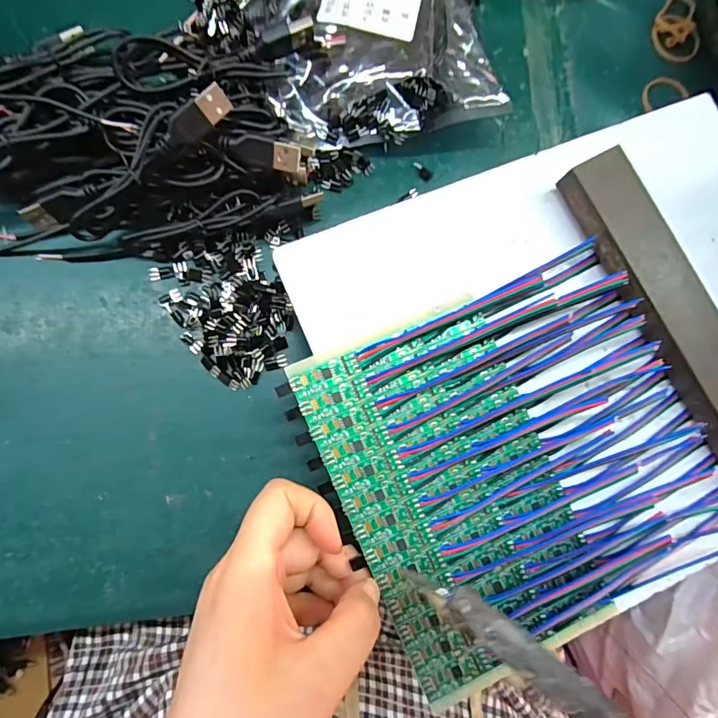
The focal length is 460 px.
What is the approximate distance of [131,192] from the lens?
9.41 inches

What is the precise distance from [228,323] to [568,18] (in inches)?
11.00

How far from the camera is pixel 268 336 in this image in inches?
9.59

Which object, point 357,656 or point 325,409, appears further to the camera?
point 325,409

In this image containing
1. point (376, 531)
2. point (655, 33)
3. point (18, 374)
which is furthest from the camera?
point (655, 33)

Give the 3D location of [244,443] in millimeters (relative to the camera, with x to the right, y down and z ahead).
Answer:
(-60, 45, 237)

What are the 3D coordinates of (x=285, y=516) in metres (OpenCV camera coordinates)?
(-0.030, 0.063, 0.181)

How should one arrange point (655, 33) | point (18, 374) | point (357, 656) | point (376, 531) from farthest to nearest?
point (655, 33)
point (18, 374)
point (376, 531)
point (357, 656)

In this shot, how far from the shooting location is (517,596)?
0.21 meters

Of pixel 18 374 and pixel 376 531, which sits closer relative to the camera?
pixel 376 531

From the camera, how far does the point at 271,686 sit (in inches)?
5.73

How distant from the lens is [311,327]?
215 millimetres

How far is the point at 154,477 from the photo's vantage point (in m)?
0.23

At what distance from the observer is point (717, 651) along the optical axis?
1.707ft

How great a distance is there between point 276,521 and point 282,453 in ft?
0.21

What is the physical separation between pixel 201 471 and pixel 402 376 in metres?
0.11

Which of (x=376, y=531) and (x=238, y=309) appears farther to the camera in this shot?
(x=238, y=309)

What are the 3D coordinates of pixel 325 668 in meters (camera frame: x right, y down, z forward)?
(-0.012, 0.108, 0.154)

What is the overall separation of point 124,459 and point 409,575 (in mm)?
150

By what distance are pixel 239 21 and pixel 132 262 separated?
140 mm

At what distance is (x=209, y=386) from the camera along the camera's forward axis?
0.779 feet

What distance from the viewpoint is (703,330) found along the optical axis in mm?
221

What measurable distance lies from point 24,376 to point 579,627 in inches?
11.54
